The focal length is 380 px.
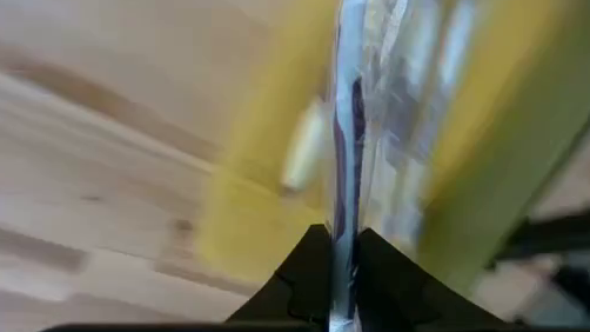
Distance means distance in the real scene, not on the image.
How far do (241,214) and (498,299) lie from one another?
11.32 inches

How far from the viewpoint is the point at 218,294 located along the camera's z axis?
0.286 meters

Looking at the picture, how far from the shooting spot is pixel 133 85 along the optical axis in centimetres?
22.2

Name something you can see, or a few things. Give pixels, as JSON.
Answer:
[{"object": "wrapped toothbrush", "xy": [343, 147]}]

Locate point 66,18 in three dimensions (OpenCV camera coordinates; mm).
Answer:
(-118, -76, 203)

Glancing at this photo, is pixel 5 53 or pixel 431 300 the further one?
pixel 5 53

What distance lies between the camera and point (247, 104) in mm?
242

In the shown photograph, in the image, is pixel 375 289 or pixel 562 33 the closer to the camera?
pixel 375 289

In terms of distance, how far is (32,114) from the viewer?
0.703 ft

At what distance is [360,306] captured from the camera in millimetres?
95

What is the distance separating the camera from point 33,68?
8.15 inches

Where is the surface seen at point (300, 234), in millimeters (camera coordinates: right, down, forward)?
(4, 52, 285)

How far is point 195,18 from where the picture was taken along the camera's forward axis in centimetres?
21.8

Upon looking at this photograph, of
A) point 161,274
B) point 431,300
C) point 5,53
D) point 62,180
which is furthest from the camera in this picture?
point 161,274

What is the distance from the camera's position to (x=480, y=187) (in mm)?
285

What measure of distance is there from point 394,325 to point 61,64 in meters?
0.217

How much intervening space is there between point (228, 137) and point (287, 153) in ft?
0.134

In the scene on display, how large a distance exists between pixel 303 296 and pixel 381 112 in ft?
0.668
